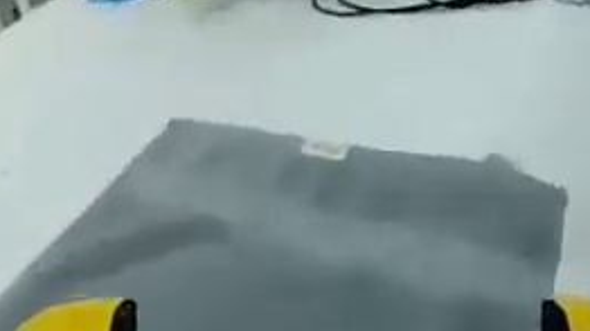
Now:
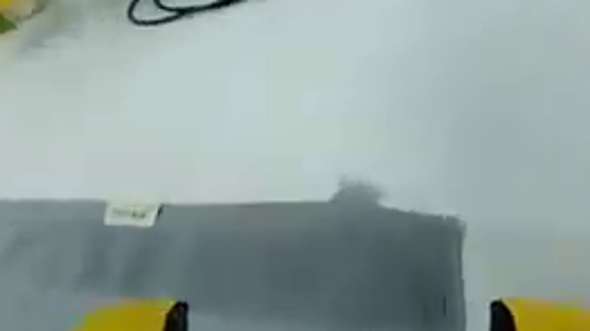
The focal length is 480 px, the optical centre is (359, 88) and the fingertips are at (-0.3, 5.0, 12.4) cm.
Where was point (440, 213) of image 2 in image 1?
[554, 183]
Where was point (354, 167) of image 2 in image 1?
[500, 144]
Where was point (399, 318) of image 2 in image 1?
[517, 245]
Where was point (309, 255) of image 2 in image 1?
[460, 196]
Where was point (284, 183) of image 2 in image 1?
[444, 145]
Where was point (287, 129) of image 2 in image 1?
[453, 111]
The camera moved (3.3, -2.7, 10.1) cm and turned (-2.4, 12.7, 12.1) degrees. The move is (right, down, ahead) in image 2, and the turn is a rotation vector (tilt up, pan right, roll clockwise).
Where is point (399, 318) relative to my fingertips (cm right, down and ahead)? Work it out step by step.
In image 1: (517, 245)
Lens distortion: large, but it mostly cancels out here
With the camera's turn undone = (517, 245) rotated by (2.4, -12.7, -12.1) degrees = (430, 192)
Shift in y = 192 - 318 = -126 px
Pixels from centre = 192 - 88 = 104 px
Depth = (focal length · move down - pixels from centre · move ahead) / shift = (480 · (-2.7) - 104 · 10.1) / (-126) = (-1296 - 1050.4) / (-126) = -2346.4 / (-126) = 18.6 cm
Right of the camera ≈ 1.7 cm
Down from the camera ≈ 9.7 cm
From the fingertips = (right, down, depth) - fingertips = (1.7, 9.7, 18.6) - (-0.3, 5.0, 12.4) = (2.0, 4.7, 6.2) cm
Is that point where the fingertips would close? no
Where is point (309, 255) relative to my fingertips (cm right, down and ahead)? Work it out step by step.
In image 1: (460, 196)
Lens distortion: small
With the camera's turn undone = (460, 196) rotated by (2.4, -12.7, -12.1) degrees = (370, 161)
Shift in y = 161 - 255 = -94 px
Pixels from centre = 161 - 88 = 73 px
Depth = (focal length · move down - pixels from centre · move ahead) / shift = (480 · (-2.7) - 73 · 10.1) / (-94) = (-1296 - 737.3) / (-94) = -2033.3 / (-94) = 21.6 cm
Right of the camera ≈ -2.4 cm
Down from the camera ≈ 7.9 cm
From the fingertips = (right, down, depth) - fingertips = (-2.4, 7.9, 21.6) - (-0.3, 5.0, 12.4) = (-2.1, 2.9, 9.2) cm
Is that point where the fingertips would close? no
